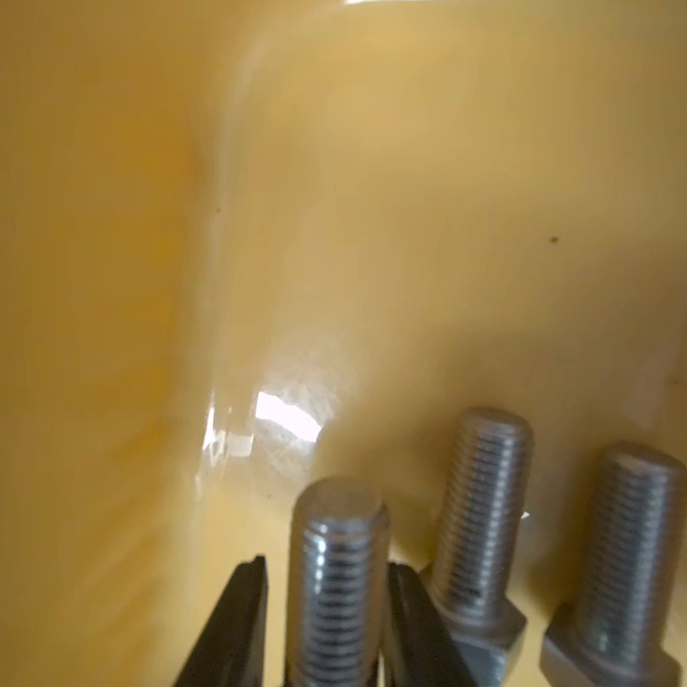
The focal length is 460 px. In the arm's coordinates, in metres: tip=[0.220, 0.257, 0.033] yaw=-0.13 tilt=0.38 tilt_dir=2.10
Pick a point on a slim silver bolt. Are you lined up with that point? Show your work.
Slim silver bolt: pixel (338, 523)
Where the gripper would land: (323, 582)
Offset right in the picture ≈ 0.008 m
Offset up in the picture ≈ 0.027 m
Picture right, in the arm's axes = (cos(yaw), sin(yaw)) = (cos(-0.13), sin(-0.13)) = (0.992, -0.130)
Picture up, in the arm's axes = (-sin(yaw), cos(yaw)) = (0.130, 0.992)
Move = offset right * picture right + offset up * picture up = 0.008 * (0.992, -0.130) + 0.027 * (0.130, 0.992) = (0.011, 0.026) m
Target = tip + move = (0.220, 0.257) + (0.011, 0.026) = (0.231, 0.283) m
Length of the move = sqrt(0.011^2 + 0.026^2) = 0.028 m
Lined up (within 0.02 m)? 0.028 >= 0.02, so no
